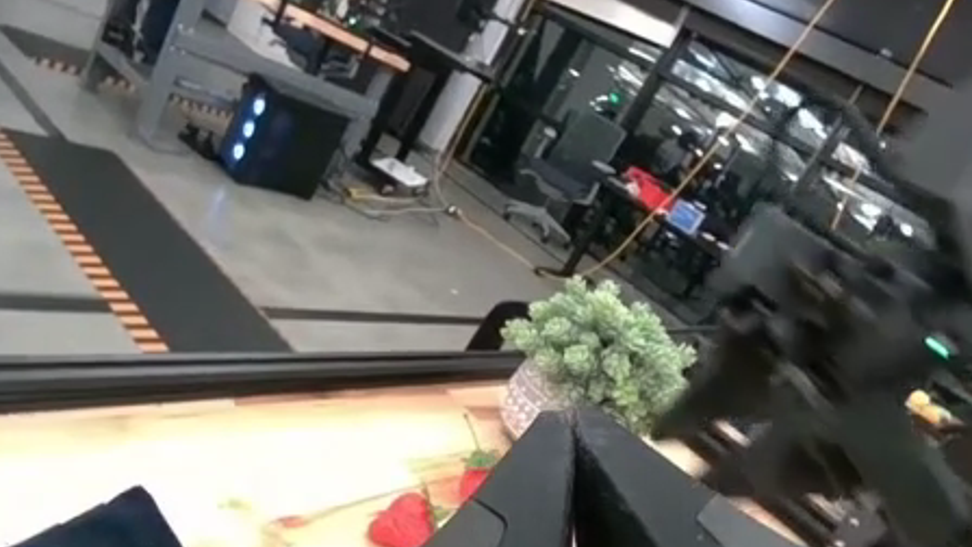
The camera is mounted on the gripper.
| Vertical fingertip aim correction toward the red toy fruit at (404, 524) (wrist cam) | down |
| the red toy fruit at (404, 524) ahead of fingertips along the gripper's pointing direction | 9 inches |
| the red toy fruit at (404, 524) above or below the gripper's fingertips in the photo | below |
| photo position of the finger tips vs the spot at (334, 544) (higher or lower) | higher |
